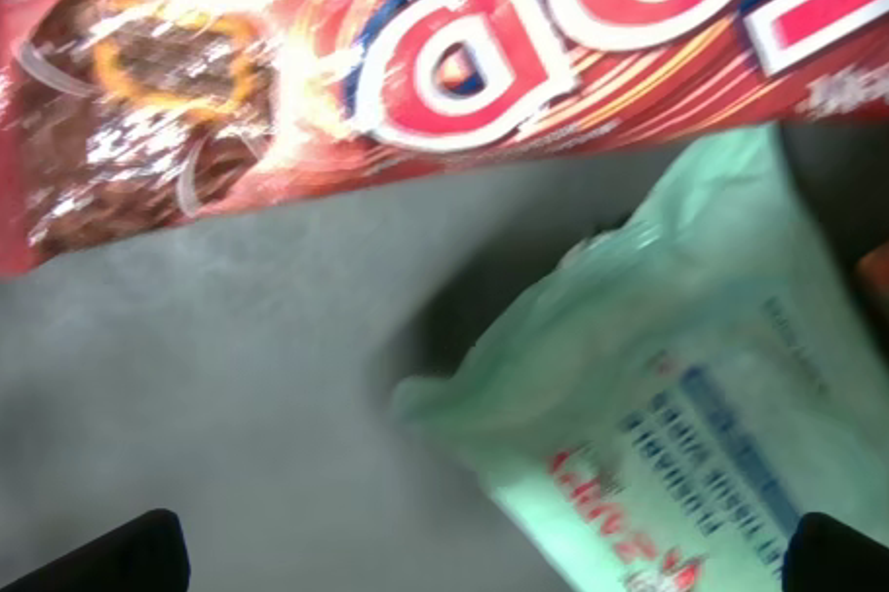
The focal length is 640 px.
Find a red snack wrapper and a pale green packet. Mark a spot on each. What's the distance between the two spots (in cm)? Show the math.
Red snack wrapper: pixel (184, 96), depth ≈ 9.9 cm
Pale green packet: pixel (673, 409), depth ≈ 11.2 cm
Gap in the image plane ≈ 9.5 cm
Depth gap = 11.2 - 9.9 = 1.3 cm
Straight-line distance = sqrt(gap in the image plane^2 + depth gap^2) = sqrt(9.5^2 + 1.3^2) = 9.6 cm
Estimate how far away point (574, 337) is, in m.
0.111
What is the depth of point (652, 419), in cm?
11.2
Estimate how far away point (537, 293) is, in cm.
11.4
